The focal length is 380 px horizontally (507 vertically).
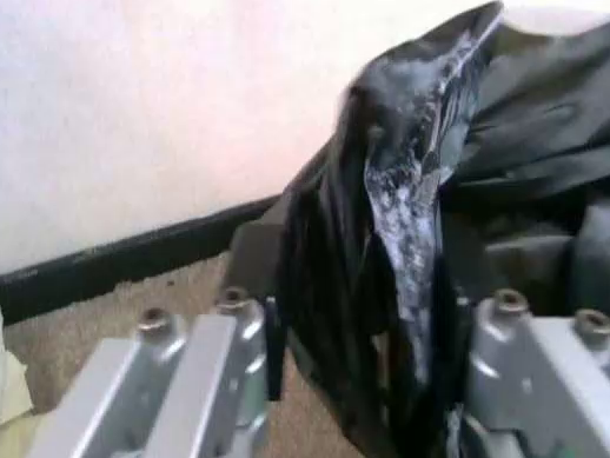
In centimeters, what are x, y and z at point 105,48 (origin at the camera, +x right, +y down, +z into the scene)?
(-17.9, -12.1, 34.4)

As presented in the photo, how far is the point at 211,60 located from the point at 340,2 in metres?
0.139

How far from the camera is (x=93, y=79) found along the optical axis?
1.165ft

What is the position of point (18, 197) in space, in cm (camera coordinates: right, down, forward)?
(-29.1, -2.4, 39.4)

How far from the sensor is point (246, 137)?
17.31 inches

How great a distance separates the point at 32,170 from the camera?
0.384 meters

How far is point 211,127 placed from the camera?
420 mm

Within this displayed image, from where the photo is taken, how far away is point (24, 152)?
1.222ft

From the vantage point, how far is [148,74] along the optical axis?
369 millimetres

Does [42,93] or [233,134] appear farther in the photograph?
[233,134]

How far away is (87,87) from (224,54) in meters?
0.128

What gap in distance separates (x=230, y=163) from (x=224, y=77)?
8.3 cm

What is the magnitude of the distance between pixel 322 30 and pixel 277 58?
0.171ft

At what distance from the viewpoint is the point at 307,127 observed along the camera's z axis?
0.459 meters

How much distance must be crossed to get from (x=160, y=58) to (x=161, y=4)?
0.128 feet

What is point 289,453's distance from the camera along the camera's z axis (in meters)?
0.392

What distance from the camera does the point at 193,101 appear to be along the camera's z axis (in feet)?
1.302

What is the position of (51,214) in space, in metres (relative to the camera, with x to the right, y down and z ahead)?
(-0.272, -0.011, 0.416)

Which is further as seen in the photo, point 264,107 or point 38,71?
point 264,107

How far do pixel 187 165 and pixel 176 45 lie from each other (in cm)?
10.7
